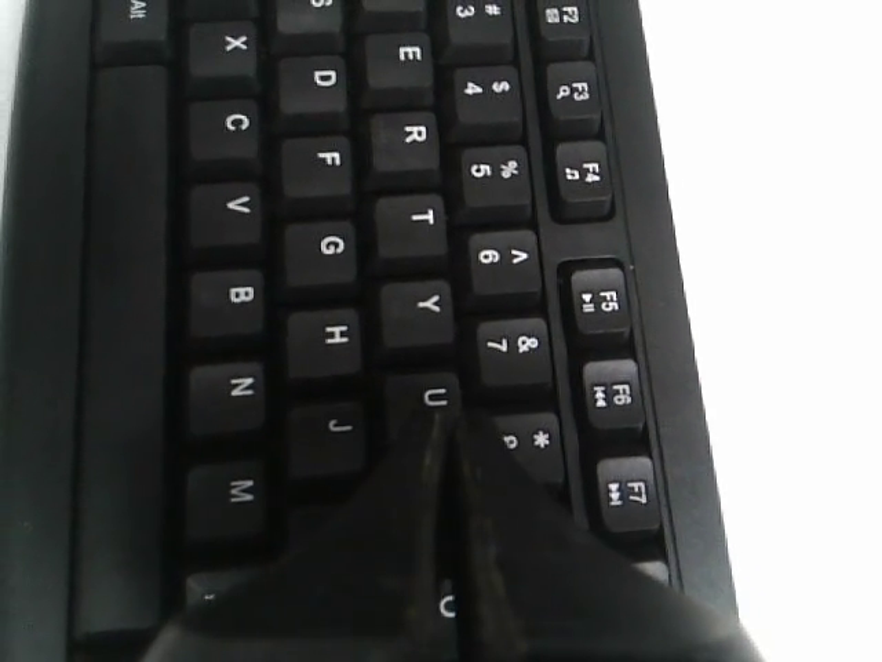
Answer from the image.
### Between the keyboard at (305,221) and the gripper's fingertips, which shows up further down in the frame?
the gripper's fingertips

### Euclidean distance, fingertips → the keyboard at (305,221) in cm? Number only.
6.4

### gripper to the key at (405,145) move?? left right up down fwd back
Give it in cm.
0.8 left; 5.4 up; 4.9 forward

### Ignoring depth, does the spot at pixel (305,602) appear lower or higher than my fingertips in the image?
lower

